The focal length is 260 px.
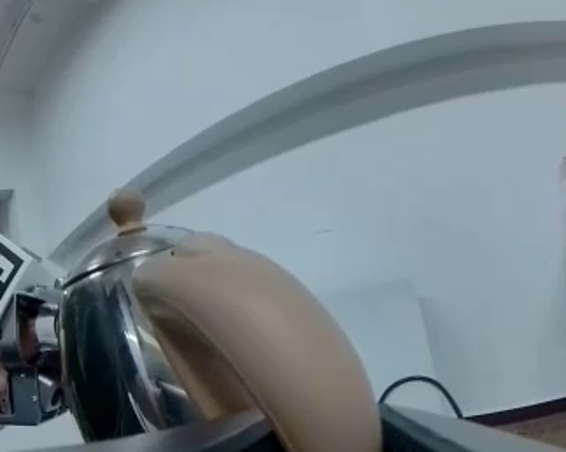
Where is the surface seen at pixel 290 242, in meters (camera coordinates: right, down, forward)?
(0.026, 0.063, 1.028)

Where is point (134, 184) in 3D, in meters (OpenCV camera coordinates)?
(-0.729, -0.214, 1.281)

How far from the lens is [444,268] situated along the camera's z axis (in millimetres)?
784

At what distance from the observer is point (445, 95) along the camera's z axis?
75.6 centimetres

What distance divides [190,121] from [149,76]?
1.368 feet

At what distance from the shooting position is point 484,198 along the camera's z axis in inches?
28.29

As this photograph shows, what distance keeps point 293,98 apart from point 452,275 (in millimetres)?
832

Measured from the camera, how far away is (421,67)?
777 millimetres

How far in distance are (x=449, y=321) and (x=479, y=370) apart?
253 millimetres

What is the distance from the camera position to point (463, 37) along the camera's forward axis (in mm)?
621

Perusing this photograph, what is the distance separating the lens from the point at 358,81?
0.862 m

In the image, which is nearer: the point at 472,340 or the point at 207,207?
the point at 472,340

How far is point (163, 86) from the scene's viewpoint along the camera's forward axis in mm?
1127

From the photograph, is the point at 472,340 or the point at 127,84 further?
the point at 127,84

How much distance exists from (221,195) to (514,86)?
1174 mm

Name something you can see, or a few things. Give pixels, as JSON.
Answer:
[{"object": "handle", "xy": [277, 353]}]

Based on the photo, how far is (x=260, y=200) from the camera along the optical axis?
107.2 centimetres
